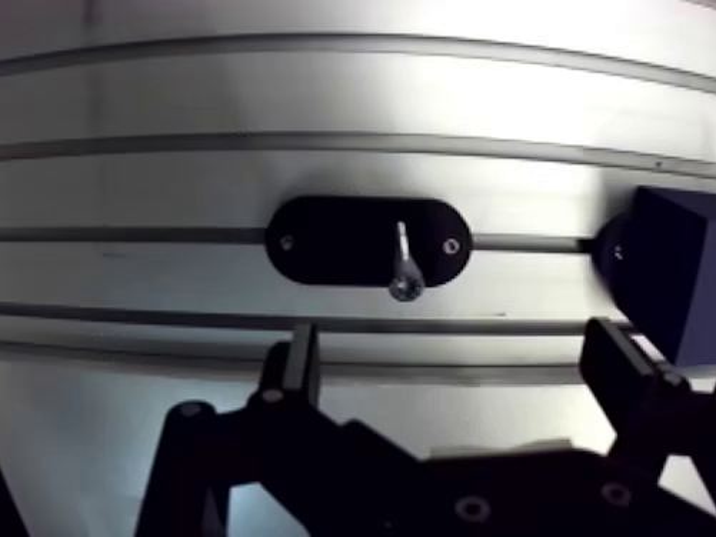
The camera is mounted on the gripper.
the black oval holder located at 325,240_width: 44 millimeters.
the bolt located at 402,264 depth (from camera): 239 millimeters.
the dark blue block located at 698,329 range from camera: 224 millimeters.
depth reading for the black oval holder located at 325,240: 265 millimeters.
